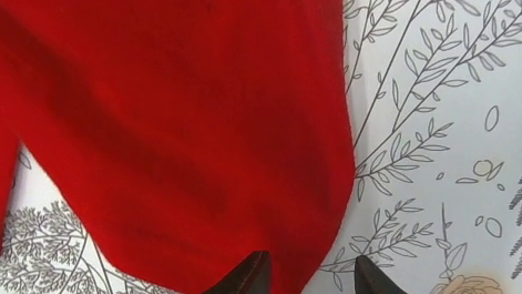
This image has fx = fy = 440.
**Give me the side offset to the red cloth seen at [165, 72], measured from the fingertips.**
0.044 m left

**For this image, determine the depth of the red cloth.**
0.133 m

